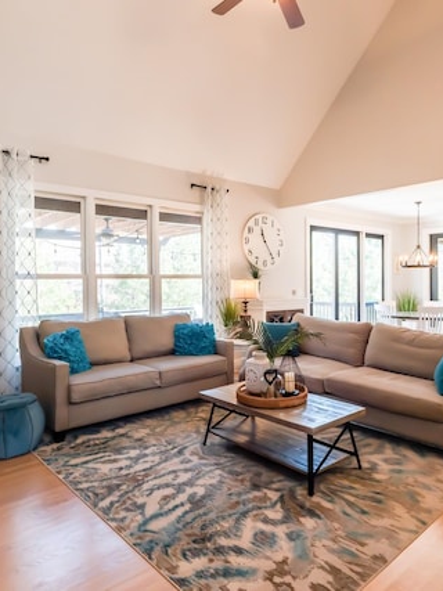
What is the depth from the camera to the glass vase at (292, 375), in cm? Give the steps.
Edge pixels: (289, 354), (293, 394)
Actual span across the view ≈ 29.9 cm
Span in pixels = √((293 - 289)² + (394 - 354)²) = 40 px
Focal length ≈ 400 px
Depth = focal length × actual span / span in pixels = 400 × 29.9 / 40 = 299.0 cm
